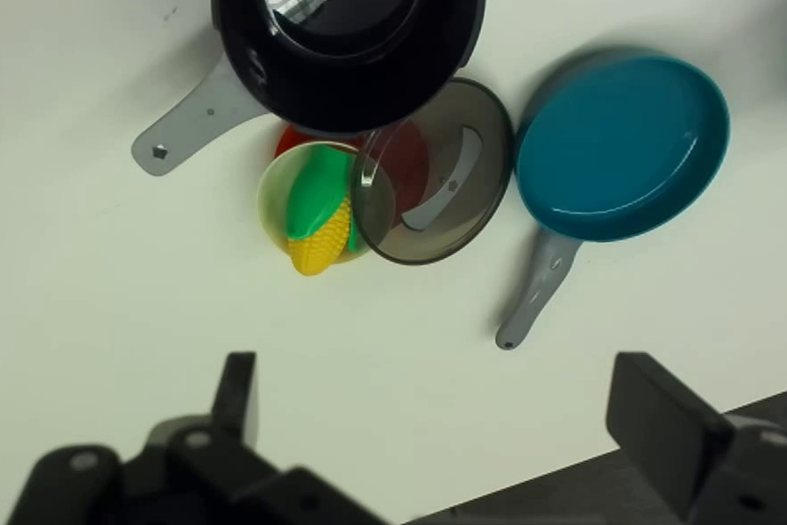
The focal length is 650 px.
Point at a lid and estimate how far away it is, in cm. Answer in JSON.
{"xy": [431, 171], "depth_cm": 37.5}
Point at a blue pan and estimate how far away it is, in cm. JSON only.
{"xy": [625, 122], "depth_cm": 38.5}
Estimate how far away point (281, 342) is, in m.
0.498
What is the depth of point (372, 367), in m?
0.511
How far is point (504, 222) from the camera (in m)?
0.432
